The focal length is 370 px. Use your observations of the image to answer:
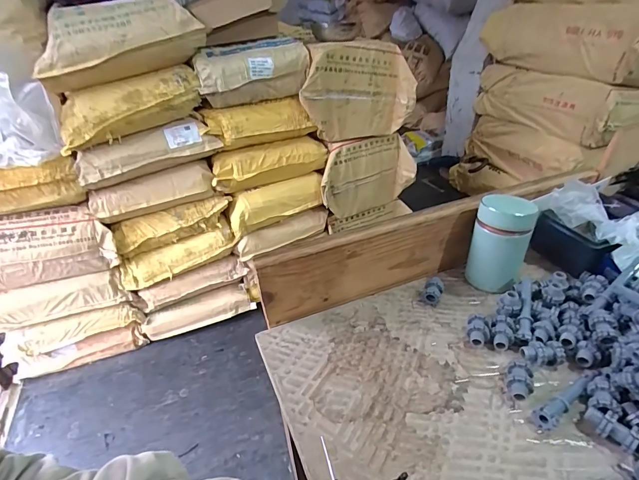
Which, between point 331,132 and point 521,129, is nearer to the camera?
point 331,132

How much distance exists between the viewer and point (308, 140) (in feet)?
4.515

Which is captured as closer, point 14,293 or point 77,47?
point 77,47

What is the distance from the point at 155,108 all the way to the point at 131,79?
0.311ft

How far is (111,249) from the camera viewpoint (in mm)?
1214

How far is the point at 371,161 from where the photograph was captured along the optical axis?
4.813 feet

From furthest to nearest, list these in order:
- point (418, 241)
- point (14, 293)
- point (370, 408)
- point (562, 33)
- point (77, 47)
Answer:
point (562, 33)
point (14, 293)
point (77, 47)
point (418, 241)
point (370, 408)

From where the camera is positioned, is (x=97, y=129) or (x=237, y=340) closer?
(x=97, y=129)

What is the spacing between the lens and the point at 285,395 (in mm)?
373

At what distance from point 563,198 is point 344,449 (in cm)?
42.2

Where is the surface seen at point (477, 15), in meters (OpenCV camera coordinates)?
(0.850, -1.211, 2.010)

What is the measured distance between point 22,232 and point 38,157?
0.795 feet

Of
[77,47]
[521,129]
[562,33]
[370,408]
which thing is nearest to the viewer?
[370,408]

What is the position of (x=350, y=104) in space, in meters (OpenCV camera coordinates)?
(0.111, -0.479, 1.321)

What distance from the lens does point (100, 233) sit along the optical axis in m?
1.187

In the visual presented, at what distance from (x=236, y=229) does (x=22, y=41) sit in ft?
2.686

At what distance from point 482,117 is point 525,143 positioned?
0.931 ft

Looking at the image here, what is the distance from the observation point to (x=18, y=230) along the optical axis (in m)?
1.097

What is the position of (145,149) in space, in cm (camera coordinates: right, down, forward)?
(-52.6, -27.3, 112.7)

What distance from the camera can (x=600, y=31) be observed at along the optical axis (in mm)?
1475

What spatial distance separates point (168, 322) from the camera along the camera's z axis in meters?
1.388

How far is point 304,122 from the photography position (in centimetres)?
130.1

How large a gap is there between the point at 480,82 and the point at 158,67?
64.03 inches
